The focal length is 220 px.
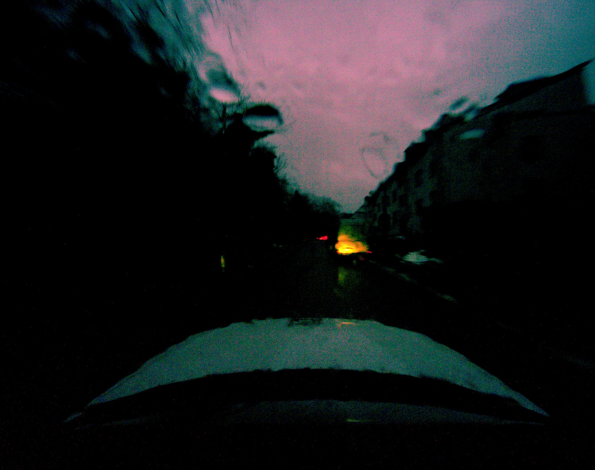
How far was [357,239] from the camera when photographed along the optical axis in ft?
42.4

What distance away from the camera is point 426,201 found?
19724mm

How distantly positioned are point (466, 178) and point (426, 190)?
10.8 feet

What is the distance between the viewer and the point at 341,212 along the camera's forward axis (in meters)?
13.0

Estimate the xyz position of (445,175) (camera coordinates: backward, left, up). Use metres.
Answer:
(-16.89, -10.92, 4.33)

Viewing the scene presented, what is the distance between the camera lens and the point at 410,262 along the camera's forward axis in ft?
38.9

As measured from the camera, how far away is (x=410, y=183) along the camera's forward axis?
23.6 metres

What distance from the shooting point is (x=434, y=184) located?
18.3 m

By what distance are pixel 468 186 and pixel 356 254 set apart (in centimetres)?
1109

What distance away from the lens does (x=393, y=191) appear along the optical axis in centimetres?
3045

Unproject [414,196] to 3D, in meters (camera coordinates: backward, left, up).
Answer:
(-22.46, -11.38, 3.69)

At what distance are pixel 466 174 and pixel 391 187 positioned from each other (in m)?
13.5

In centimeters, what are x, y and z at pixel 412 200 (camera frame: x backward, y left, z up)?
(-2300, -1146, 343)

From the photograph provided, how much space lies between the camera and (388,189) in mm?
31766

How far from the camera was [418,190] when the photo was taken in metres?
21.5
